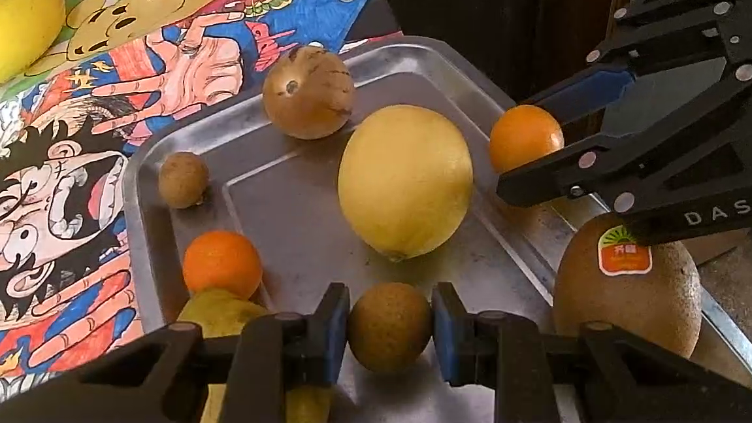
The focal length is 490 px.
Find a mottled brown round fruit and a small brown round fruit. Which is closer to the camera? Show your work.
Mottled brown round fruit: pixel (308, 92), depth ≈ 23.4 cm
Small brown round fruit: pixel (389, 337), depth ≈ 13.7 cm
Depths: 13.7 < 23.4
Answer: small brown round fruit
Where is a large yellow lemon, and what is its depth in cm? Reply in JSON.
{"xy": [406, 181], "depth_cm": 17.5}
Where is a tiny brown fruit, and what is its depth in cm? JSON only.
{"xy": [182, 180], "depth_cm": 22.4}
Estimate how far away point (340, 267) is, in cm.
20.4
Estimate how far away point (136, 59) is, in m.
0.325
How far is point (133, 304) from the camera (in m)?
0.197
